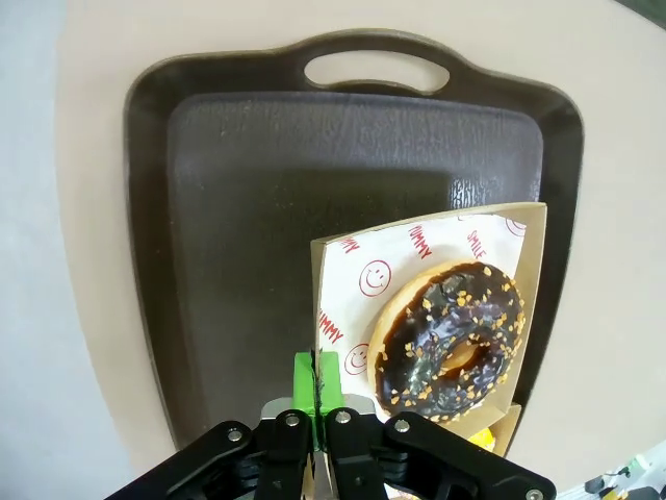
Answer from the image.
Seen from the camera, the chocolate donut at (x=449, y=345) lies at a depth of 15 cm.
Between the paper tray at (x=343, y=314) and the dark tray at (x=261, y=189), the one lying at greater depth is the dark tray.
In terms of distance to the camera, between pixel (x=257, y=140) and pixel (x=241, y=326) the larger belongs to pixel (x=241, y=326).
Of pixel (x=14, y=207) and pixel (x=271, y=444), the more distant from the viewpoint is pixel (x=14, y=207).
